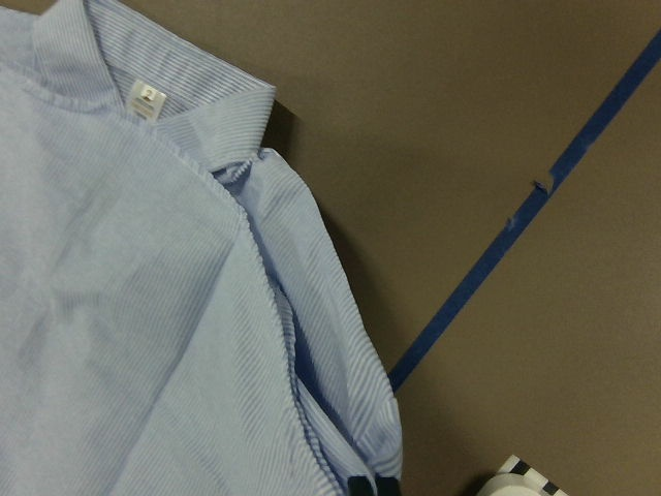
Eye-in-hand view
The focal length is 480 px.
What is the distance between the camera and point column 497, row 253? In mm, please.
Roughly 282 millimetres from the viewpoint.
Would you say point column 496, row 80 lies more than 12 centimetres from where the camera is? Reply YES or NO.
YES
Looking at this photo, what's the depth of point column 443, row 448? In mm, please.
About 291 millimetres.
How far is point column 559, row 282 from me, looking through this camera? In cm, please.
Point column 559, row 282 sits about 27.7 centimetres away.
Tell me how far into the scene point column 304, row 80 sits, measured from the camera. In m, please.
The camera is 0.299 metres from point column 304, row 80.
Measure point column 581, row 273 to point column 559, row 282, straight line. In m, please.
Straight line: 0.014 metres.
